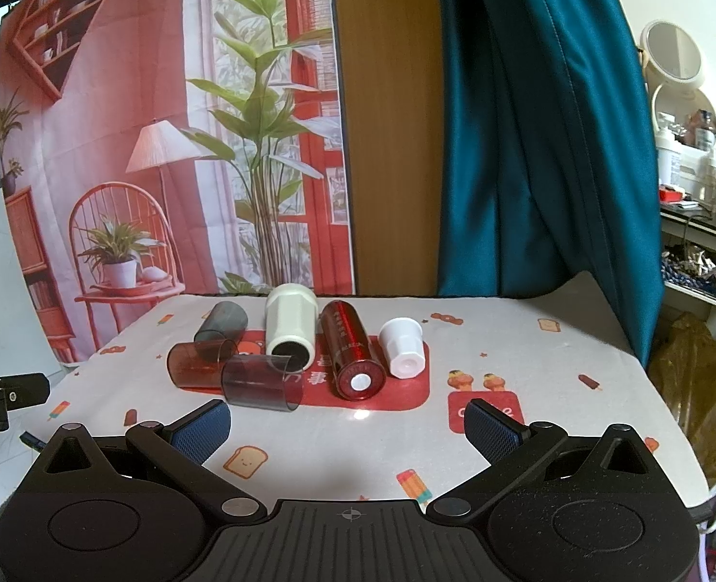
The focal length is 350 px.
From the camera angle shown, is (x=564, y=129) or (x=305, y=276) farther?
(x=305, y=276)

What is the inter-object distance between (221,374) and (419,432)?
25.3 centimetres

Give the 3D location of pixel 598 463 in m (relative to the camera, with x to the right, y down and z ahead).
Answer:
(0.055, 0.037, 0.060)

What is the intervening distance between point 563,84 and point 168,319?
832 millimetres

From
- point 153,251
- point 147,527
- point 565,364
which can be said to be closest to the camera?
point 147,527

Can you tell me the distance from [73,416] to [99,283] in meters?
0.721

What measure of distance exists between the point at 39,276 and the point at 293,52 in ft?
3.730

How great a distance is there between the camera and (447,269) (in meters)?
0.699

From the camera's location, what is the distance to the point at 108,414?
1.363 feet

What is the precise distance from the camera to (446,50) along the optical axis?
0.511m

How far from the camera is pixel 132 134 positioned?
2.578 ft

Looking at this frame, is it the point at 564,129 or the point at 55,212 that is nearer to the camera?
the point at 564,129

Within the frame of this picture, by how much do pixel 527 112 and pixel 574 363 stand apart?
392 mm

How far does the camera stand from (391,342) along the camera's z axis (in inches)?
19.08

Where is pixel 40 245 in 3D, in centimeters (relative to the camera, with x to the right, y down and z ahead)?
(-110.0, -18.6, 88.4)

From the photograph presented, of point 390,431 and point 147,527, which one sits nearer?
point 147,527

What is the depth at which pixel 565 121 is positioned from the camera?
0.402 meters

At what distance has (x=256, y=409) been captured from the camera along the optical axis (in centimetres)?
43.7

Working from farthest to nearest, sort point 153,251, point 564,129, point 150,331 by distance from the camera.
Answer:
point 153,251 → point 150,331 → point 564,129

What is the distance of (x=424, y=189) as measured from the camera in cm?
70.0

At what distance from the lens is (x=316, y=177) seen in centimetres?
86.9

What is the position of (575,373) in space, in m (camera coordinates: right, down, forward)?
(0.320, 0.115, 0.447)

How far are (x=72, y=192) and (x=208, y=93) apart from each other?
1.797 ft
